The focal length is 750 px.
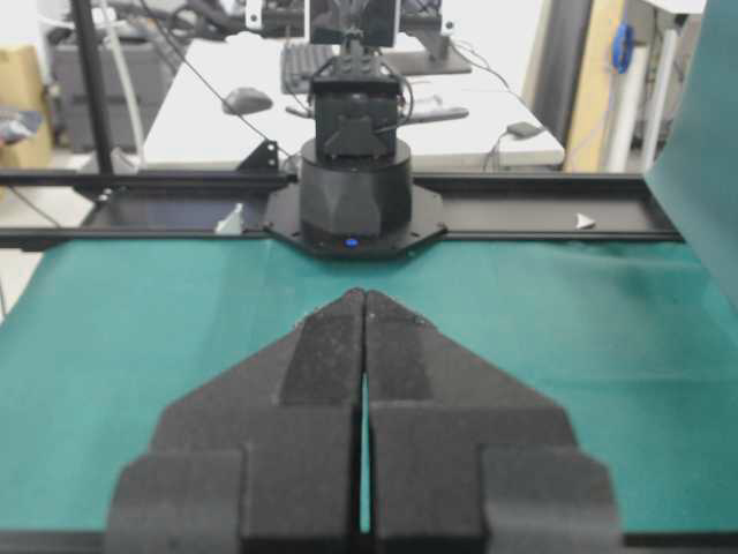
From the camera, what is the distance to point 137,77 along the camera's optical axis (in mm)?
3115

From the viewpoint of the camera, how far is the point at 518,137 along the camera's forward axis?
45.07 inches

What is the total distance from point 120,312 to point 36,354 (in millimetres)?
86

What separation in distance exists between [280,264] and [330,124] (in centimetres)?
15.5

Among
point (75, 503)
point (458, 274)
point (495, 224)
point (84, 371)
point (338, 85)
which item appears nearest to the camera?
point (75, 503)

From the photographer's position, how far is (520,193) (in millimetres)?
960

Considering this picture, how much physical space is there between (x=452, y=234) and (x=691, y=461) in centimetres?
37.3

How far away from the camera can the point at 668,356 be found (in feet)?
2.131

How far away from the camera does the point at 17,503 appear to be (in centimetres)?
49.1

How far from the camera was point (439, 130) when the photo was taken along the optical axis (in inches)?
46.06

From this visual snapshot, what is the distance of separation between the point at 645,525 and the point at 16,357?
506 millimetres

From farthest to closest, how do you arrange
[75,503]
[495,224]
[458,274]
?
[495,224] > [458,274] > [75,503]

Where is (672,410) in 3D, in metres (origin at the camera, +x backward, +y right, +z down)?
(-0.586, 0.241, 0.096)

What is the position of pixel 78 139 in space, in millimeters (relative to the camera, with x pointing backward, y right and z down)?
(-3284, -1251, -653)

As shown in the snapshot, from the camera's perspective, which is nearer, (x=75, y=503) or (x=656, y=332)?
(x=75, y=503)

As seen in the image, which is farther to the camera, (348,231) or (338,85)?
(348,231)

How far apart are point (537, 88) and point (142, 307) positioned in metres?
1.692

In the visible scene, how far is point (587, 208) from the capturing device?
921 mm

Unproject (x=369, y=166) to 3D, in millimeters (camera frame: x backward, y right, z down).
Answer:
(-747, 5, -121)

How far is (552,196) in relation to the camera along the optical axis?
0.951 meters

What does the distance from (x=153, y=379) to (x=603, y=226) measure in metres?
0.544

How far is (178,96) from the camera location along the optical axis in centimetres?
129.5
